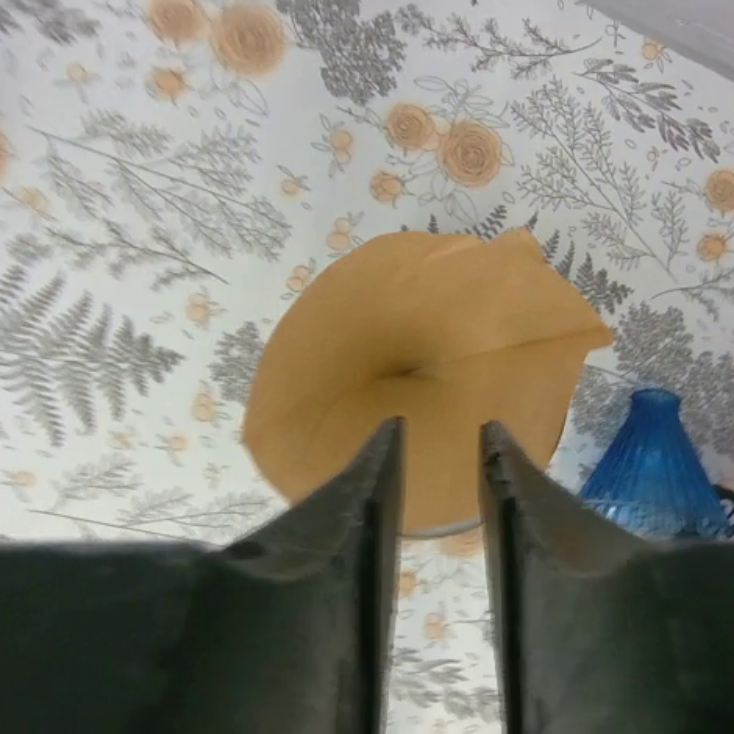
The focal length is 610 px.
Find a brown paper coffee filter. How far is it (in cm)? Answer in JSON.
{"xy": [445, 331], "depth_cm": 24.8}
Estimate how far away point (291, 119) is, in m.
0.366
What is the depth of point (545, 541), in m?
0.077
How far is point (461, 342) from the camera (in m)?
0.251
